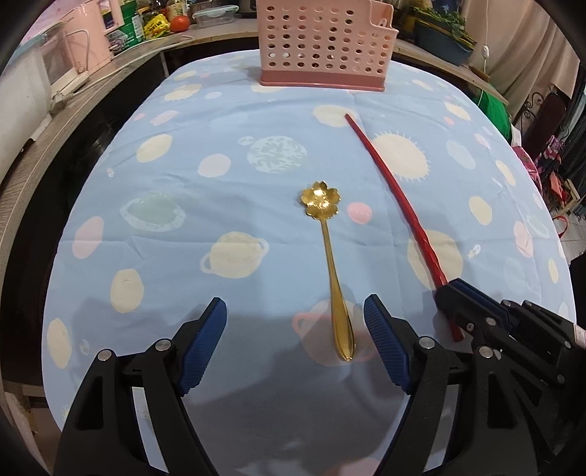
Camera-to-chopstick at pixel (399, 197) range?
[a] 6.6 in
[b] 3.4 in
Answer: a
Less than 10 in between the lens and the blue tablecloth at pixel (219, 154)?
[a] No
[b] Yes
Answer: b
Check whether the distance from the camera to the spot at pixel (255, 264) is below 4 in.
[a] No
[b] Yes
Answer: a
What is the distance between the camera and the gold spoon at pixel (331, 264)?
[a] 11.5 in
[b] 5.6 in
Answer: b
What's the spatial distance between the spot at pixel (343, 255) and the chopstick at pixel (399, 197)?
[a] 1.1 in
[b] 2.9 in
[c] 4.6 in
[d] 1.8 in
Answer: b
From where this photo was taken, how far away is the spot at pixel (460, 258)?
[a] 39.1 in
[b] 20.6 in
[c] 10.9 in
[d] 5.7 in
Answer: d
